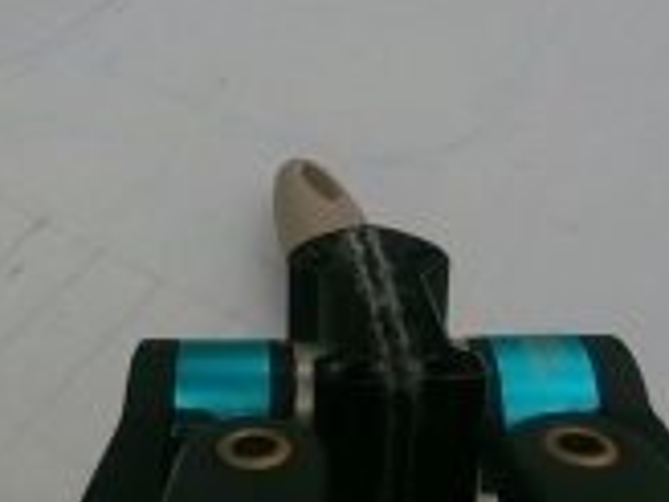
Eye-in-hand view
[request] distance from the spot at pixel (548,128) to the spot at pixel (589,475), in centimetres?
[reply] approx. 19.3 cm
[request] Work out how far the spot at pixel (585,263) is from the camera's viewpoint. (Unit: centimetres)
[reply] approx. 21.3 cm
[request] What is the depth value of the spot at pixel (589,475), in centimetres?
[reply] approx. 6.5 cm
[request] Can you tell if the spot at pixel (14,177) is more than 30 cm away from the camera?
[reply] nope
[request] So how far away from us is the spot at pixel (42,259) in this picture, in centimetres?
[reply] approx. 21.1 cm
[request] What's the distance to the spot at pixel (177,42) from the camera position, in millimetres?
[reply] approx. 275 mm
